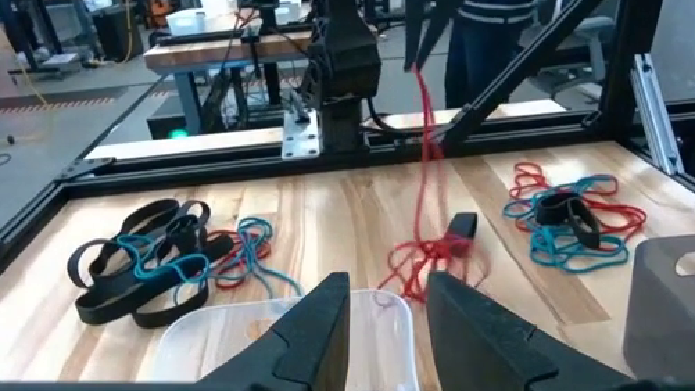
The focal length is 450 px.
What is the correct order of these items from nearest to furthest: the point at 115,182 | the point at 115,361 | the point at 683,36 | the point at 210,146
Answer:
the point at 115,361 < the point at 115,182 < the point at 210,146 < the point at 683,36

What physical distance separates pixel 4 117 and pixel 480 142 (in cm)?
476.1

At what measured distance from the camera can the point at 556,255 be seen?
15.64 inches

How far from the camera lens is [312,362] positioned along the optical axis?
0.06 metres

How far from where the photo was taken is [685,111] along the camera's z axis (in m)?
0.62

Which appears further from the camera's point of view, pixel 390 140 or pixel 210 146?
pixel 210 146

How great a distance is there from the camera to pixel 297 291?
1.276ft

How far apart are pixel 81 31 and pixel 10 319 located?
6.09m

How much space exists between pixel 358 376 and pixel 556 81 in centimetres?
282.9

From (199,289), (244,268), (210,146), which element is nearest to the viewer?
(199,289)

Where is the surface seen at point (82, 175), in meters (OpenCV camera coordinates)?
(-0.353, -0.027, 0.601)

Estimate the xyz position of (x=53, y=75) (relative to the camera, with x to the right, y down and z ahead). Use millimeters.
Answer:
(-3312, -1348, 5116)

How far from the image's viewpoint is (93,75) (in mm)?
5119

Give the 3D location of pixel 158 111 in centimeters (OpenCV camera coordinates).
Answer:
(-89.0, -39.4, 214.2)

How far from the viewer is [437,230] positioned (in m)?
0.45

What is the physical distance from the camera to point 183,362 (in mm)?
324

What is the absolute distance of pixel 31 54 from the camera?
4992 mm

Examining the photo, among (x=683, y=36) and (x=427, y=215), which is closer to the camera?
(x=427, y=215)

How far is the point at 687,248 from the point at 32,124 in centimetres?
456.9

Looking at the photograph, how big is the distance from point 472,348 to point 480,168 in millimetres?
509

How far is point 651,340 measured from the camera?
0.26 meters

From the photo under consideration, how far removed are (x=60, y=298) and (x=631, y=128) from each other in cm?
68.5

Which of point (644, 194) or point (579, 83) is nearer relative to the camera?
point (644, 194)
